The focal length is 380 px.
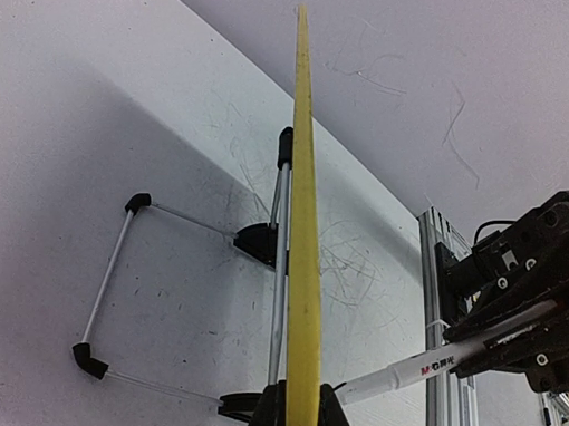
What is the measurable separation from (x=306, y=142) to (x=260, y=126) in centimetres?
42.0

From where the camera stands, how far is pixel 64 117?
0.295 m

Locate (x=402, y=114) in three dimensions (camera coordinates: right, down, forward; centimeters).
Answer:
(21.4, -18.0, 65.5)

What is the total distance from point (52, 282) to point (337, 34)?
0.582m

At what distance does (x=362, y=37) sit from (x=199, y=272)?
0.499 meters

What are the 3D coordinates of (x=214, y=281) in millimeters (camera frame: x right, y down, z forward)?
(-59, 58, 313)

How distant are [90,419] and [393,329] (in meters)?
0.360

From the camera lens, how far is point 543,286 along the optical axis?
5.33 inches

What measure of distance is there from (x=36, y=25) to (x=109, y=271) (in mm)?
304

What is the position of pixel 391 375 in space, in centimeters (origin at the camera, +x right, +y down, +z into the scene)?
(3.6, 5.7, 12.0)

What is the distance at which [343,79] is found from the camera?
0.649 m

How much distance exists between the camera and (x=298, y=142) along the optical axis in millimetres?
112

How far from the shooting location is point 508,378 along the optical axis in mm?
590

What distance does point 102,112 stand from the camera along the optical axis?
33.3cm

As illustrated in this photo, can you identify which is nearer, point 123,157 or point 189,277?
point 189,277

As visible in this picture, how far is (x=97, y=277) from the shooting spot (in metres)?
0.243

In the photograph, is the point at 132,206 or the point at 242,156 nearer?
the point at 132,206

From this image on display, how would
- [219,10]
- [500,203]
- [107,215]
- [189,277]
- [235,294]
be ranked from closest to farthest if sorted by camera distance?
[107,215], [189,277], [235,294], [219,10], [500,203]

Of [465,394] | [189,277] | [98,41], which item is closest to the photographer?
[189,277]

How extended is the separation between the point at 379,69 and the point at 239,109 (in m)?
0.279

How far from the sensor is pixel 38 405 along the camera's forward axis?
0.547 ft

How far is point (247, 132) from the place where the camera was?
0.488 metres

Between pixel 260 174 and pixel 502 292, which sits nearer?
pixel 502 292
